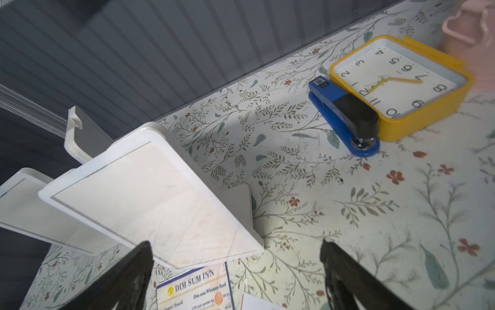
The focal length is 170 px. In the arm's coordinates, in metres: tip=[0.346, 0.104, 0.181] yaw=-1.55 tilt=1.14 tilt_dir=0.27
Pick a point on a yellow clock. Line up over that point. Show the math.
Yellow clock: pixel (411, 81)
Where the gripper would land: (304, 271)
Gap right in the picture ~ 0.187 m
Gap up in the picture ~ 0.196 m
Picture right, in the arm's axes = (cos(yaw), sin(yaw)) = (cos(-1.55), sin(-1.55)) = (0.021, -1.000)
Picture up, in the arm's axes = (-sin(yaw), cos(yaw)) = (1.000, 0.021)
Move = gap right * picture right + gap up * picture up = 0.187 * (0.021, -1.000) + 0.196 * (1.000, 0.021) = (0.200, -0.183) m
Goal = tip + move = (0.346, 0.104) + (0.200, -0.183) = (0.546, -0.079) m
Distance to move = sqrt(0.200**2 + (-0.183)**2) = 0.271 m
Lined up to begin with (within 0.02 m)? 0.271 >= 0.02, so no
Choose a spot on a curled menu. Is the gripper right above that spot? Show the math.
Curled menu: pixel (200, 289)
Where the gripper would land: (304, 271)
Gap right in the picture ~ -0.159 m
Gap up in the picture ~ -0.021 m
Picture right, in the arm's axes = (cos(yaw), sin(yaw)) = (cos(-1.55), sin(-1.55)) = (0.021, -1.000)
Picture up, in the arm's axes = (-sin(yaw), cos(yaw)) = (1.000, 0.021)
Move = gap right * picture right + gap up * picture up = -0.159 * (0.021, -1.000) + (-0.021) * (1.000, 0.021) = (-0.024, 0.159) m
Goal = tip + move = (0.346, 0.104) + (-0.024, 0.159) = (0.322, 0.263) m
Distance to move = sqrt((-0.024)**2 + 0.159**2) = 0.161 m
Lined up (within 0.02 m)? 0.161 >= 0.02, so no
